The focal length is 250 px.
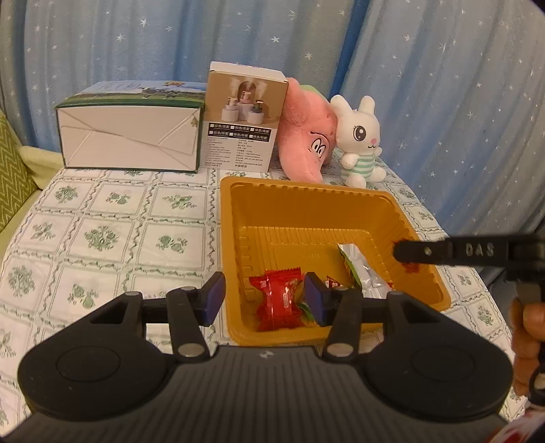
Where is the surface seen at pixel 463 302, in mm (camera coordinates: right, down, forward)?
(341, 149, 320)

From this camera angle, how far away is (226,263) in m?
0.228

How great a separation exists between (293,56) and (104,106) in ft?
1.511

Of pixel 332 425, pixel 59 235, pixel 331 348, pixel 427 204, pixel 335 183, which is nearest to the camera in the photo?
pixel 332 425

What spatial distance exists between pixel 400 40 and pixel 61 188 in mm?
812

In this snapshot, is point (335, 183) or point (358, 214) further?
point (335, 183)

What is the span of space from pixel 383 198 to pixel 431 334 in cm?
34.6

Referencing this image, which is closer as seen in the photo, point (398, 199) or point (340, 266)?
point (340, 266)

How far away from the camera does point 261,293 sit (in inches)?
9.62

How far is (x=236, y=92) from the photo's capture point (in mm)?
375

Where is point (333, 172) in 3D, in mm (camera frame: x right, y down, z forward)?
(147, -94, 540)

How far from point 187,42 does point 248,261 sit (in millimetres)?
660

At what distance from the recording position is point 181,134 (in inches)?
15.09

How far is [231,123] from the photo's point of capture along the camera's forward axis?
1.342 feet

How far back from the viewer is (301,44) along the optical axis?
514 millimetres

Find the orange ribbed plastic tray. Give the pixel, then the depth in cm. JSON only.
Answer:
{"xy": [307, 204], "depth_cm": 35.4}

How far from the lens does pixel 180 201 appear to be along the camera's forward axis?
37.1cm

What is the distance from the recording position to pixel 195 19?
54.7 cm
